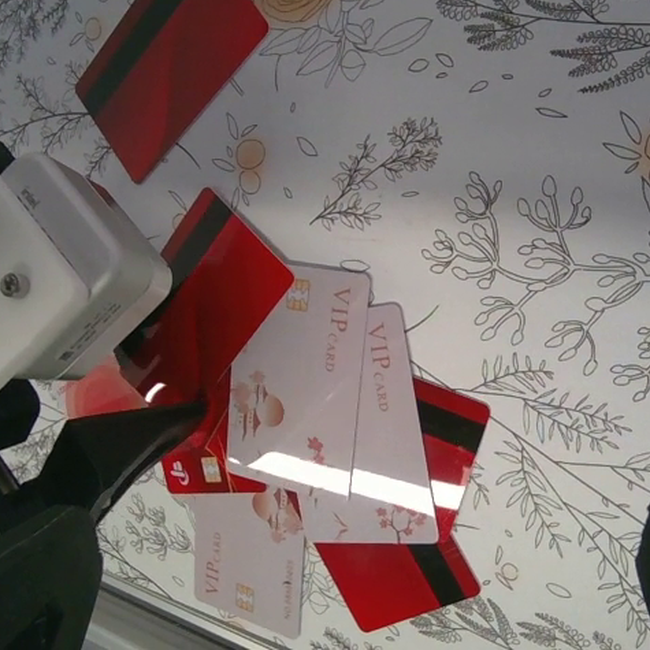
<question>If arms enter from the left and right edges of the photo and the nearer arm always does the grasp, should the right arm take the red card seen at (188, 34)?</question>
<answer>No</answer>
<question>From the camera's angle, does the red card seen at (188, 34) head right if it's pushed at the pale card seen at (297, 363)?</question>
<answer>Yes</answer>
